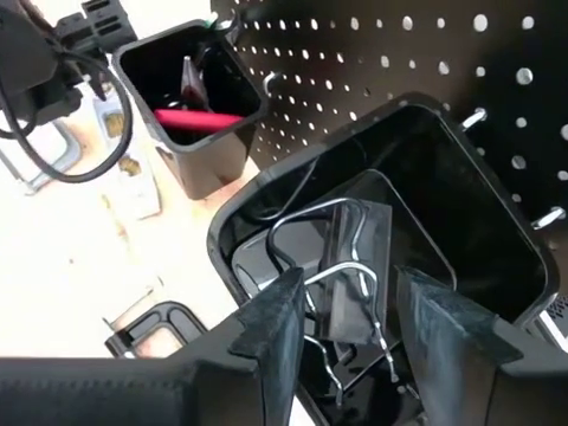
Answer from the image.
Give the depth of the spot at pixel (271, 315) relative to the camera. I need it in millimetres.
~74 millimetres.
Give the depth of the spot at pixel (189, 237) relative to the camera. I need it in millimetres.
~444 millimetres.
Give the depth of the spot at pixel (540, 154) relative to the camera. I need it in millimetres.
~139 millimetres.
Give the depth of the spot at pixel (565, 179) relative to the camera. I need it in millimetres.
~135 millimetres.
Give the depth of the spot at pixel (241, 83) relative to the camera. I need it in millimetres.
~310 millimetres.
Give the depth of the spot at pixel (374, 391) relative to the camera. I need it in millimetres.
~153 millimetres.
